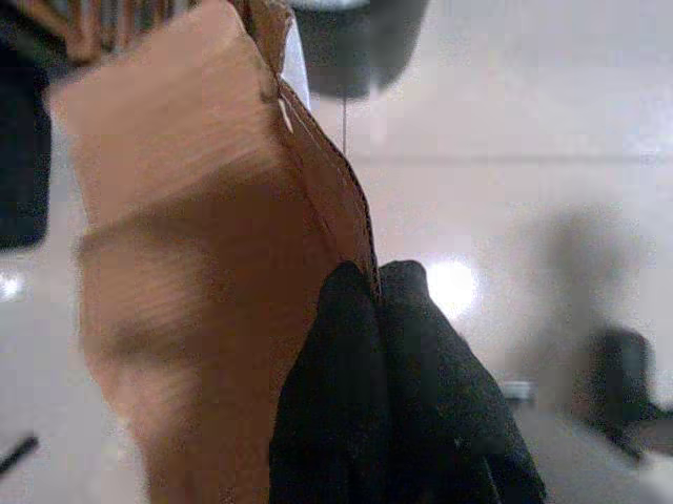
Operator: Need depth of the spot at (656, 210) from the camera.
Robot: Its depth is about 61.1 cm.
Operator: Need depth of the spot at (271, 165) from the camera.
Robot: Its depth is about 17.3 cm.
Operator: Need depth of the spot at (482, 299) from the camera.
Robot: Its depth is about 61.8 cm.
